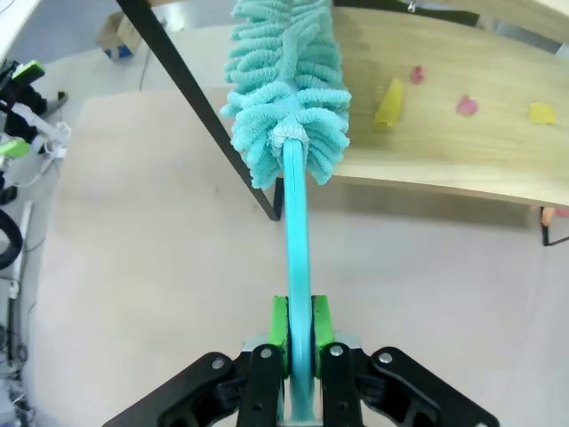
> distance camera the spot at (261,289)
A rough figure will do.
0.39 m.
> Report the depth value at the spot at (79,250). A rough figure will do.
0.44 m.
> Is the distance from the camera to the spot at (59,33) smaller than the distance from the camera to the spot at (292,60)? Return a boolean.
False
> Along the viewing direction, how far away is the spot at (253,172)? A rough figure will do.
0.16 m.
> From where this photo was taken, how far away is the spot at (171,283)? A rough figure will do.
0.41 m.
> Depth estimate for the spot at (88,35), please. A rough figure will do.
1.81 m.
